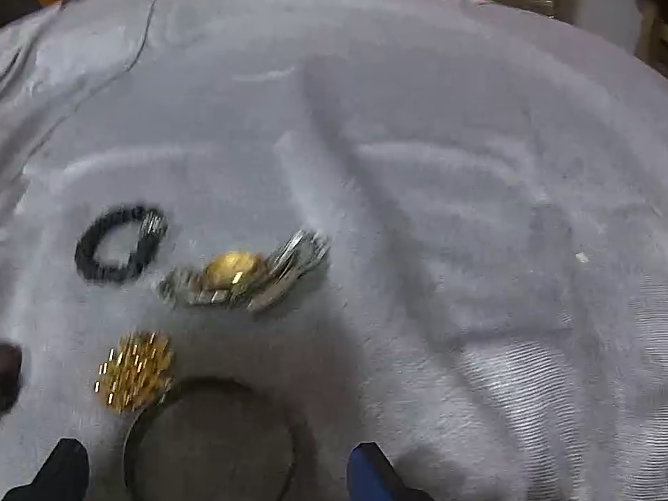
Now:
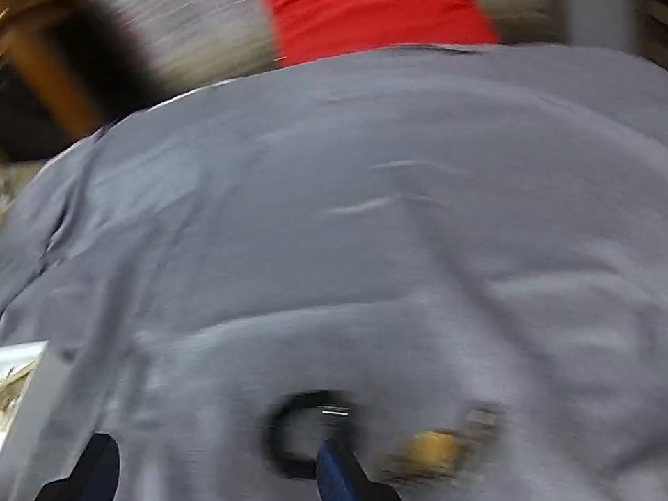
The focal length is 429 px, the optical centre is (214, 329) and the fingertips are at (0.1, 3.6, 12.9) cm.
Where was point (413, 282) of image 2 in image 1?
[280, 132]
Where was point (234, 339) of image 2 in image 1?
[100, 169]
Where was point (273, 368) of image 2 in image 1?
[118, 191]
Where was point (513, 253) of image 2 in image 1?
[398, 128]
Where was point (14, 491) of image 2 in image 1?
out of view
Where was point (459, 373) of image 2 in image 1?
[295, 207]
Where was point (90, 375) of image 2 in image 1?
out of view
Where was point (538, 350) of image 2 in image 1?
[390, 203]
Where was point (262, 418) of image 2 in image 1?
[88, 230]
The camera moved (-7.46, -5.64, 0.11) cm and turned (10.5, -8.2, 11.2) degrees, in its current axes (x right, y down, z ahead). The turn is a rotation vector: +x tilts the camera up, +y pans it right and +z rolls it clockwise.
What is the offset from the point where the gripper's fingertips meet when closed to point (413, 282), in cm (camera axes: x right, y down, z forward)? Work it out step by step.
In image 1: (280, 132)
Lens distortion: too large to triangulate
Depth by eye ≈ 26.0 cm
Right of the camera ≈ 13.2 cm
Down from the camera ≈ -3.1 cm
Offset = (right, down, depth) − fingertips = (13.2, -3.1, 26.0) − (0.1, 3.6, 12.9) = (13.1, -6.7, 13.1) cm
Is that point where the fingertips would close? no
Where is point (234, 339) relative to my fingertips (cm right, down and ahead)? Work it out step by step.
In image 1: (100, 169)
Lens distortion: too large to triangulate
Depth by eye ≈ 32.4 cm
Right of the camera = (x − centre x) × depth ÷ focal length = (234 − 214) × 32.4 ÷ 429 = 1.5 cm
Down from the camera = (y − centre y) × depth ÷ focal length = (339 − 329) × 32.4 ÷ 429 = 0.8 cm
Offset = (right, down, depth) − fingertips = (1.5, 0.8, 32.4) − (0.1, 3.6, 12.9) = (1.4, -2.8, 19.5) cm
Is that point where the fingertips would close? no
